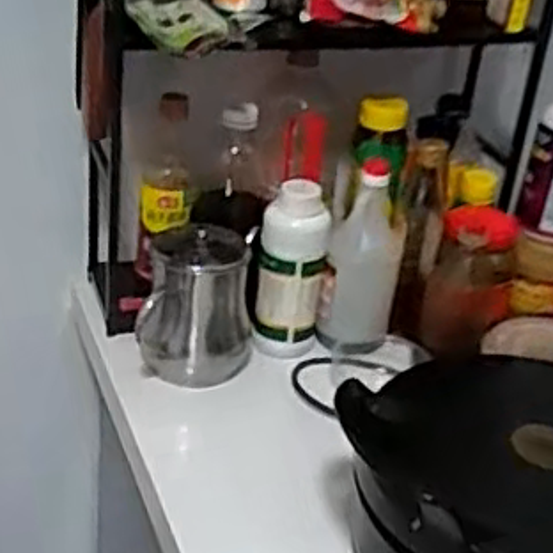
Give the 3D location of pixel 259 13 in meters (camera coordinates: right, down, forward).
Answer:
(-0.020, -0.289, 1.097)

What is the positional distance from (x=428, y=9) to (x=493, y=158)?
214 millimetres

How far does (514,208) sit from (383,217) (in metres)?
0.186

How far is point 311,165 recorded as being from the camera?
1155 millimetres

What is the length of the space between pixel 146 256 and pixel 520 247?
436 millimetres

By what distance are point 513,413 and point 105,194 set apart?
1.772ft

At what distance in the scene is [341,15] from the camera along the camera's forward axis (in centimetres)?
106.0

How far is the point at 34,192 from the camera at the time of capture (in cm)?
127.7

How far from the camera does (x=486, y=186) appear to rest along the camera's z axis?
3.946 feet

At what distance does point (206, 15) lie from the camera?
41.04 inches

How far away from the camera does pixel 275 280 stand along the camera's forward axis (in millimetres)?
1087

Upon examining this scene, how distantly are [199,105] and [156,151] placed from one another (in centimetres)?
8.1

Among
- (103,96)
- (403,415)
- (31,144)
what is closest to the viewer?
(403,415)

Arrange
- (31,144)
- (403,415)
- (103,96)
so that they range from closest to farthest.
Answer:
1. (403,415)
2. (103,96)
3. (31,144)

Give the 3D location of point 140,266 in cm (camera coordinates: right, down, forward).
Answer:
(-16.5, -1.2, 118.4)

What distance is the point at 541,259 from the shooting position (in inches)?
45.79

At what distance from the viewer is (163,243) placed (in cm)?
105.4

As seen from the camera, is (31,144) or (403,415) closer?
(403,415)

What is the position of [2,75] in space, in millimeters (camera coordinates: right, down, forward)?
(-326, -239, 1156)

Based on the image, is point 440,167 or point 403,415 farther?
point 440,167

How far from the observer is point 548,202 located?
1151 millimetres

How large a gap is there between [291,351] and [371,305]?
0.342 ft
